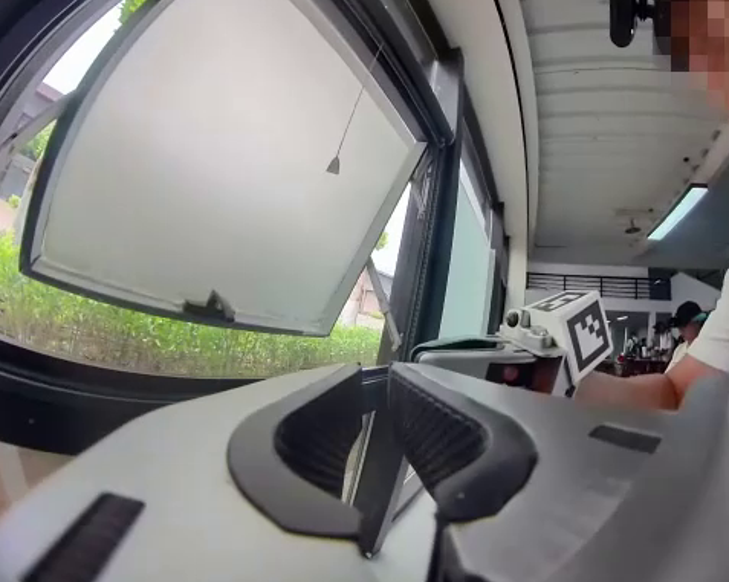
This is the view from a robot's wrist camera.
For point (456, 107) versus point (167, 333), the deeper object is point (456, 107).
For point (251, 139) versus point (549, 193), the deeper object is point (549, 193).
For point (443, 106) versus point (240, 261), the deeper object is point (443, 106).
